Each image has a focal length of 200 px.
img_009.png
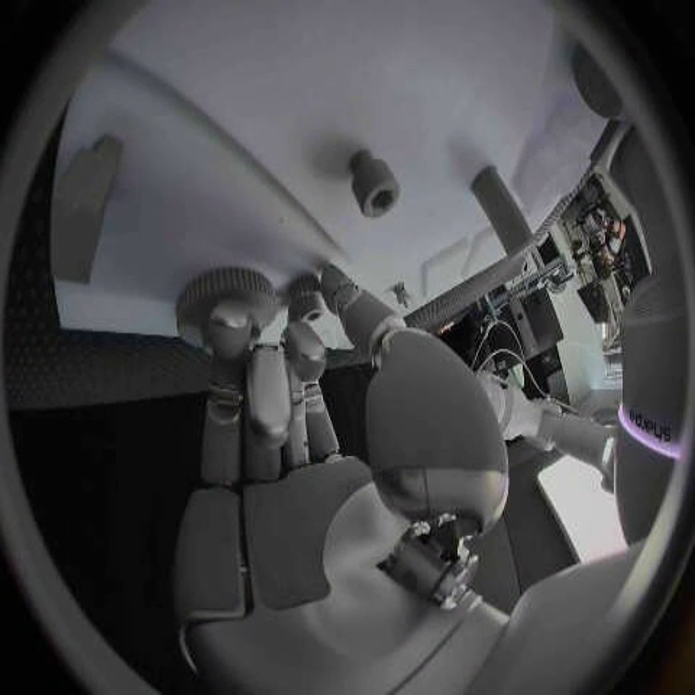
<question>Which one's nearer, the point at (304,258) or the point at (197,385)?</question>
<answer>The point at (304,258)</answer>
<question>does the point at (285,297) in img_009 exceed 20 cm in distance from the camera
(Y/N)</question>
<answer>N</answer>
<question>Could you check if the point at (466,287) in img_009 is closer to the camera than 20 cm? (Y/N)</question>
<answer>N</answer>
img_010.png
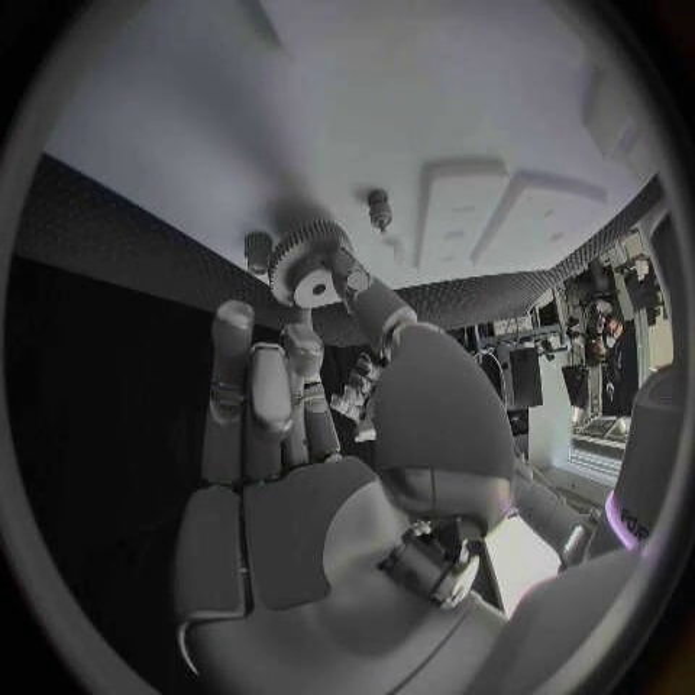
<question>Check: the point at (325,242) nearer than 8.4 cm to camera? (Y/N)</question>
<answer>N</answer>
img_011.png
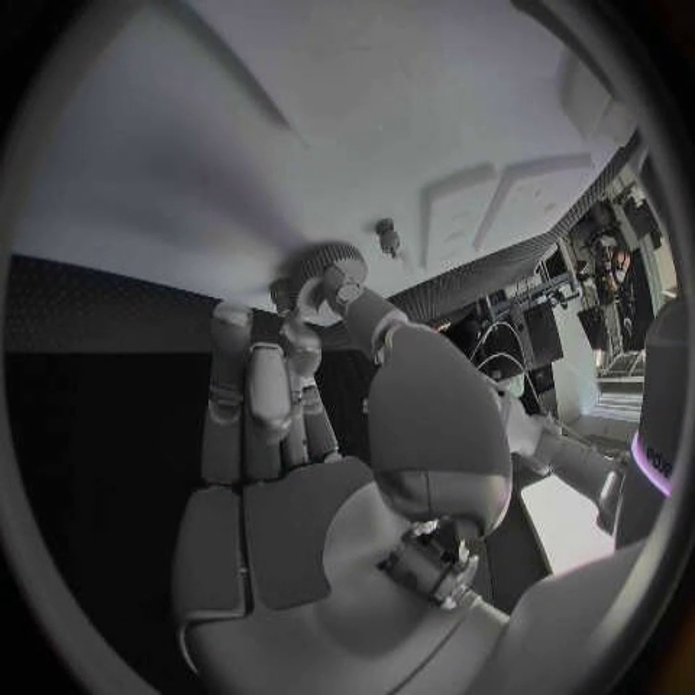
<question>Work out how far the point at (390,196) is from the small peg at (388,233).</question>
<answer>2.1 cm</answer>
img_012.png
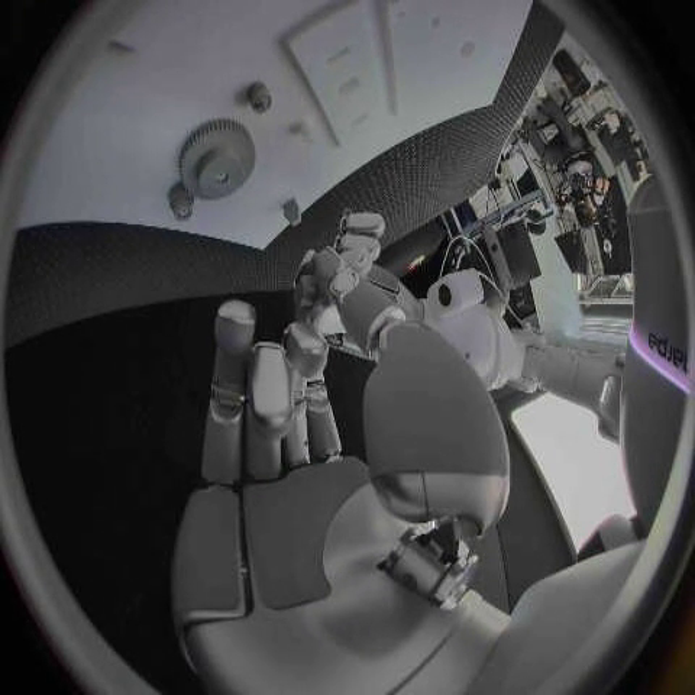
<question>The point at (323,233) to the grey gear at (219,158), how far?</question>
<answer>25.8 cm</answer>
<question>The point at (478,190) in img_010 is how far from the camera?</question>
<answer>8.6 cm</answer>
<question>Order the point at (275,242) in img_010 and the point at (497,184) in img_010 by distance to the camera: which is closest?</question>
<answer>The point at (497,184) in img_010</answer>
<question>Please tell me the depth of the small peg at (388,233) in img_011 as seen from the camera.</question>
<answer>11.7 cm</answer>
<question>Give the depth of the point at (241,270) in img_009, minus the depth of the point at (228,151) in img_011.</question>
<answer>3.6 cm</answer>
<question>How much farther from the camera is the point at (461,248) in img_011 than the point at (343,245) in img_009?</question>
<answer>8.5 cm</answer>
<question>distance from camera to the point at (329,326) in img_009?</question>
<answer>21.4 cm</answer>
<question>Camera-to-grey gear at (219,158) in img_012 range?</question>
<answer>9.4 cm</answer>
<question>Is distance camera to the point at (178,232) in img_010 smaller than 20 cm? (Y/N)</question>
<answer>Y</answer>
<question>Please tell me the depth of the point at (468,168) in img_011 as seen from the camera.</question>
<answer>8.3 cm</answer>
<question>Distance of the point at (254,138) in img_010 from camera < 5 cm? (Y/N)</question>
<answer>N</answer>
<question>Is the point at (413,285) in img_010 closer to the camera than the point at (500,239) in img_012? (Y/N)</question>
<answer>Y</answer>
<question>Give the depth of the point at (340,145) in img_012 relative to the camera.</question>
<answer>16.2 cm</answer>
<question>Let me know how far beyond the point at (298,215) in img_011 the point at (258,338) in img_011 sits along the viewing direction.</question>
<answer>15.2 cm</answer>
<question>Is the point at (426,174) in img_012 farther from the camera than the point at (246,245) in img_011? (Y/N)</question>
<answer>Y</answer>
